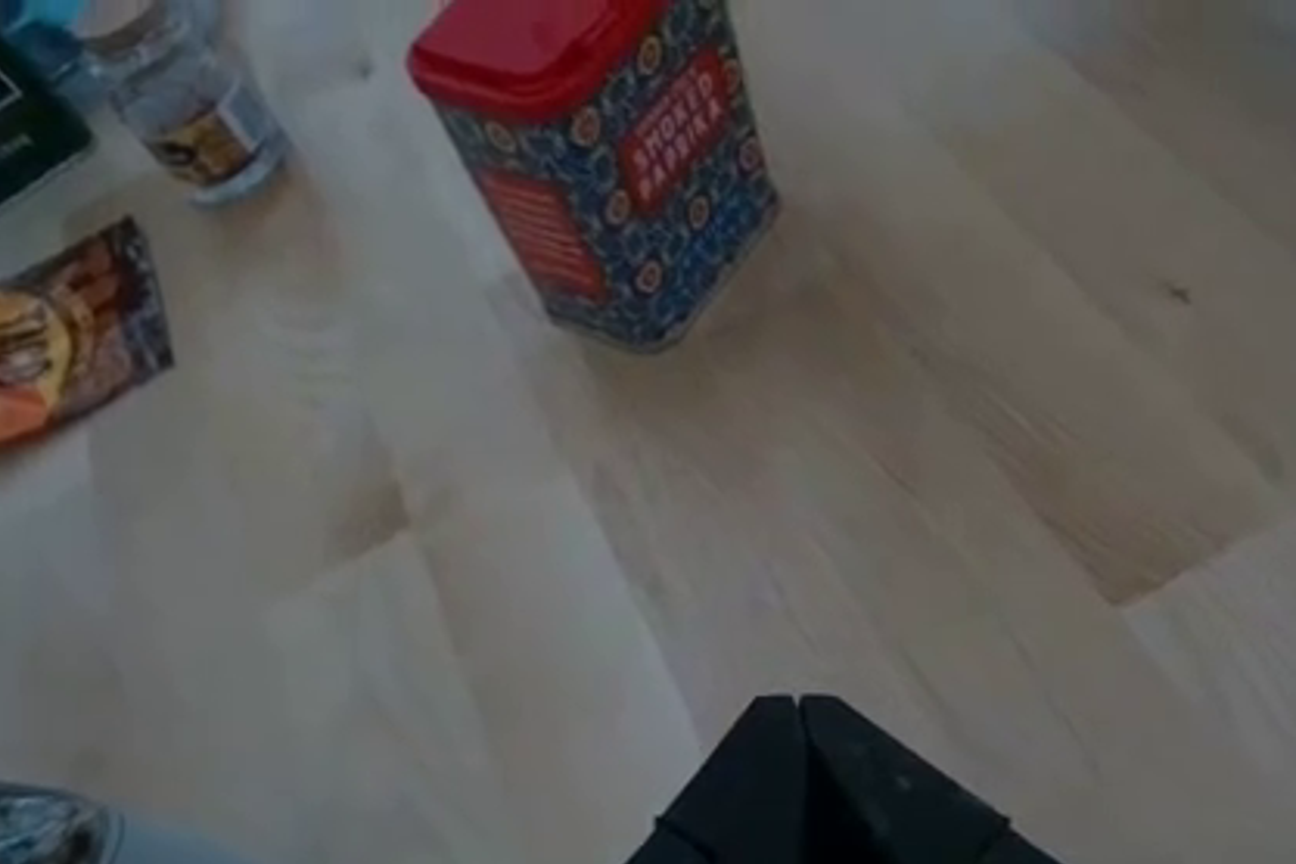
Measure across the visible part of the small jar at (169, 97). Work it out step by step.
Actual size: about 4.2 cm
Edge pixels: (126, 124), (238, 55)
Size in the image = sqrt((238 - 126)^2 + (124 - 55)^2) = 132 px
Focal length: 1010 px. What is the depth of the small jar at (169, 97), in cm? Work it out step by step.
Depth = focal length * actual size / size in the image = 1010 * 4.2 / 132 = 32.1 cm
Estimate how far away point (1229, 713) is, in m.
0.193
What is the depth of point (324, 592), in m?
0.258
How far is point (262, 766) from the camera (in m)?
0.239
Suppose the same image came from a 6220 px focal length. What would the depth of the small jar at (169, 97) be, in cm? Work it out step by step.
Depth = focal length * actual size / size in the image = 6220 * 4.2 / 132 = 197.9 cm
